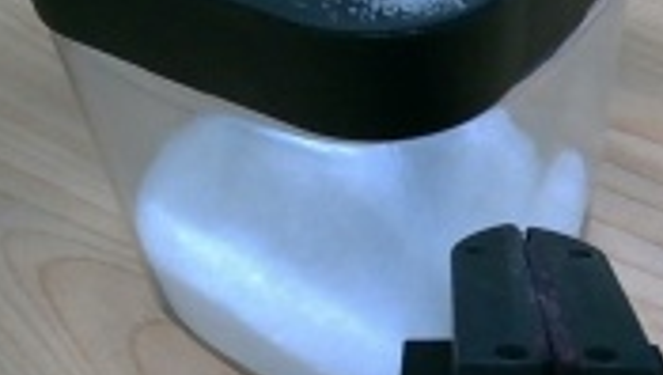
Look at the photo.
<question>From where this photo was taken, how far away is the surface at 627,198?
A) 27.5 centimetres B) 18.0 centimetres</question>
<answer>B</answer>
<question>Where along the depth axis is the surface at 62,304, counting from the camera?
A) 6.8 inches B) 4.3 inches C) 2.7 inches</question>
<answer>A</answer>
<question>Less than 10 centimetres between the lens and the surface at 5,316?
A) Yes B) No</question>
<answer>B</answer>
